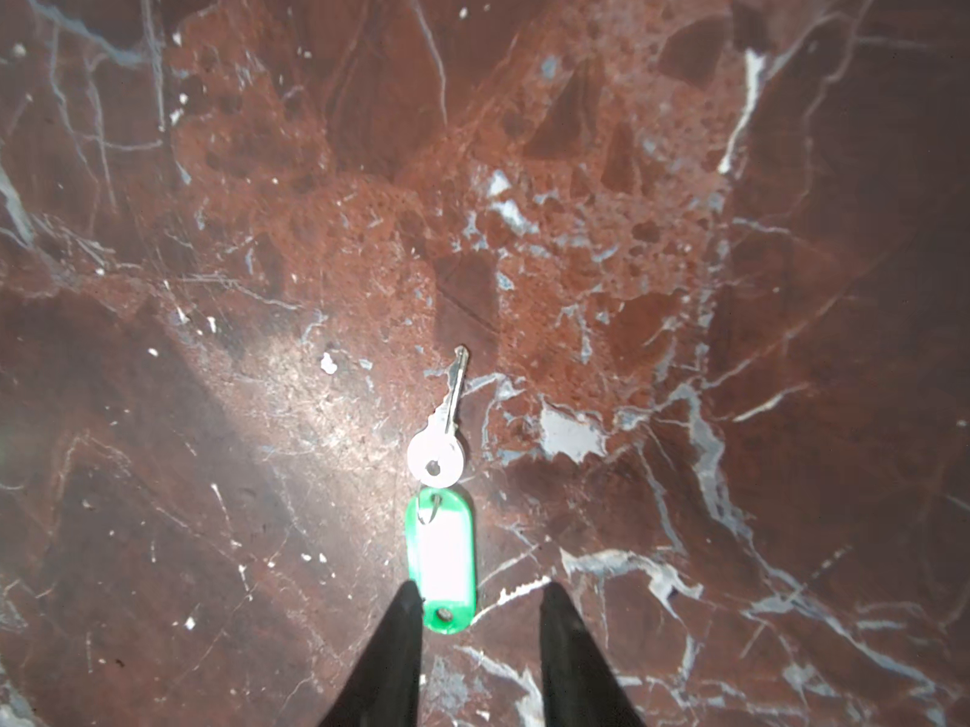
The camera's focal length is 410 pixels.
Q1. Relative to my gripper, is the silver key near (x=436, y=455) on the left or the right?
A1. left

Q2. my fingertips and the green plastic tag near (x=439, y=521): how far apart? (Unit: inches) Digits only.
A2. 1.5

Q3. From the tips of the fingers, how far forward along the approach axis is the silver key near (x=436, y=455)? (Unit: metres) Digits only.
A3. 0.042

